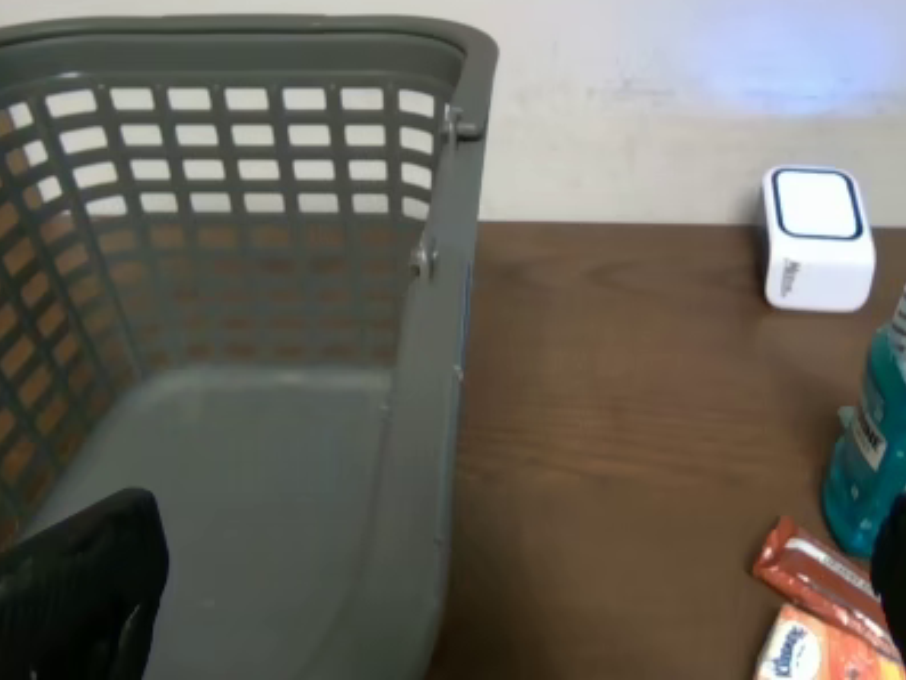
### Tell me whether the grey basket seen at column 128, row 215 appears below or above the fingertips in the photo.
above

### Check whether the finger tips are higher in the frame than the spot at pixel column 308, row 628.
yes

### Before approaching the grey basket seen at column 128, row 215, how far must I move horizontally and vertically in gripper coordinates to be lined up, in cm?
23.4 cm to the left / 9.6 cm down

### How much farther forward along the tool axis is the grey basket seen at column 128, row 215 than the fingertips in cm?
34.7 cm

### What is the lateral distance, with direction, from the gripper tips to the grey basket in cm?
23.4 cm to the left

